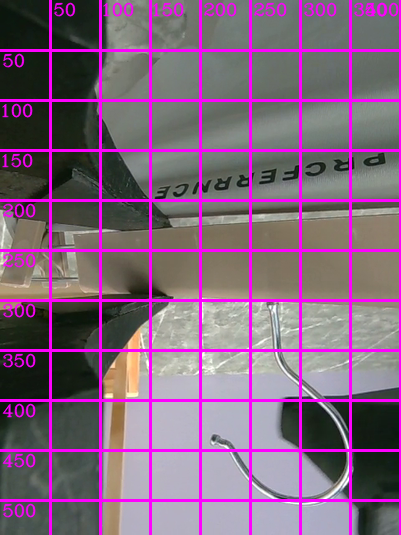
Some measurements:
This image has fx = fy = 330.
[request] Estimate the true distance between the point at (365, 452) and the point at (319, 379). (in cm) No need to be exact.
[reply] 60 centimetres or so.
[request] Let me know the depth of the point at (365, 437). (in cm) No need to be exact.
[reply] It's about 13 centimetres away.
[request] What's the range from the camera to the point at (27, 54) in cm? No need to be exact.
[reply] It's roughly 4 centimetres from the lens.
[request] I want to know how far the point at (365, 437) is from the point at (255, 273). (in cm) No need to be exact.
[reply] roughly 8 centimetres
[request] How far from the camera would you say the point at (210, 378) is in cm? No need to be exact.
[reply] Its depth is about 65 centimetres.
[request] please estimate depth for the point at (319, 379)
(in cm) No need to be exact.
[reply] The camera is 69 centimetres from the point at (319, 379).
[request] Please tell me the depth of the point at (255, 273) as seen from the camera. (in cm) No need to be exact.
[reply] 12 centimetres.
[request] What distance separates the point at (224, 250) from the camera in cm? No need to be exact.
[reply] Roughly 12 centimetres from the viewpoint.
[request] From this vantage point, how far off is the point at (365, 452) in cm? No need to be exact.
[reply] It's roughly 13 centimetres from the lens.
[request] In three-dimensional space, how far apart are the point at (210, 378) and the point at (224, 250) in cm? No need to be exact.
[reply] Looks like 57 centimetres.
